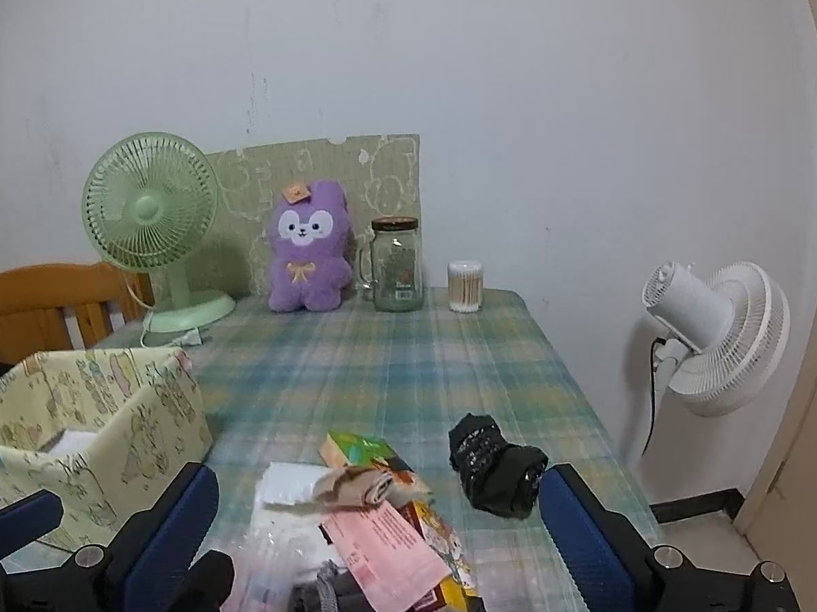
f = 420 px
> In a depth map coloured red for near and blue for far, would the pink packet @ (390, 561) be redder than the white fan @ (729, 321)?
Yes.
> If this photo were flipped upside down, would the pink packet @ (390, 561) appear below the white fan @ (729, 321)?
No.
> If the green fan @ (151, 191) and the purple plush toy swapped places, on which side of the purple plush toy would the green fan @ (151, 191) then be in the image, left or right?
Right.
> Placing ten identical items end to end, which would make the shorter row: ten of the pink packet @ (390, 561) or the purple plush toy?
The pink packet.
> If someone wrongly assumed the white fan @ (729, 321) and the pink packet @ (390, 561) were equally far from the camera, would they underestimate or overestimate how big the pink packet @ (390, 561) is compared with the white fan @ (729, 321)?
Overestimate.
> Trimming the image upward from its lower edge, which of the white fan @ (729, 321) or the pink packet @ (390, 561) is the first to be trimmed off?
The pink packet.
